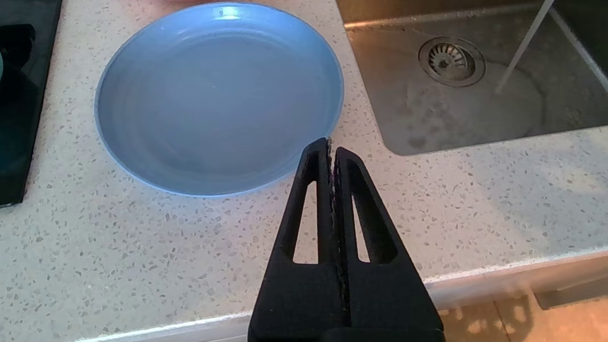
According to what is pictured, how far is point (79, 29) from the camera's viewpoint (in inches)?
13.56

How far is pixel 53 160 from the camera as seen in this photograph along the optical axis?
0.926 feet

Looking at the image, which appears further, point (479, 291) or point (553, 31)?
point (553, 31)

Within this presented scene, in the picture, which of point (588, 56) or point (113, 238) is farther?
point (588, 56)

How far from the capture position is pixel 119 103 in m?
0.291

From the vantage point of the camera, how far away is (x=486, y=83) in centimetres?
62.3

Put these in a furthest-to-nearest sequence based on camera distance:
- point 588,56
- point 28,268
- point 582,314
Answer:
point 582,314 > point 588,56 > point 28,268

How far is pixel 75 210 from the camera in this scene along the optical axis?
26.6 centimetres

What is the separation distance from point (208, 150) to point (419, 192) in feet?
0.547

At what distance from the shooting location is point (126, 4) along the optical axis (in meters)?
0.363

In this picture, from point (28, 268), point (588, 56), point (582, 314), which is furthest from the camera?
point (582, 314)

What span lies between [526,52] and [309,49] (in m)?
0.520

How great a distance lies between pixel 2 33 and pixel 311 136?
0.308 metres

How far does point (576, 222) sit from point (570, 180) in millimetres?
37

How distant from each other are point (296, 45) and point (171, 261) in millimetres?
210

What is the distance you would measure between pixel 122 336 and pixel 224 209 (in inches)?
4.11

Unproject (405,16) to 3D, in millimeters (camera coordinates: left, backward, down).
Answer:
(-184, -675, -280)

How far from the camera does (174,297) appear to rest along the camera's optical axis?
242 mm

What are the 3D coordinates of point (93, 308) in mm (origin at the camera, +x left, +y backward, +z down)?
(138, -237, 90)

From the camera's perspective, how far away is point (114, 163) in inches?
11.20

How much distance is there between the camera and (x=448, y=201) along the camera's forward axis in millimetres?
286

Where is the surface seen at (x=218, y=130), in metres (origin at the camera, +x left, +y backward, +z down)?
(0.069, -0.300, -0.033)

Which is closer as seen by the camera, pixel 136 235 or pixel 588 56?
pixel 136 235
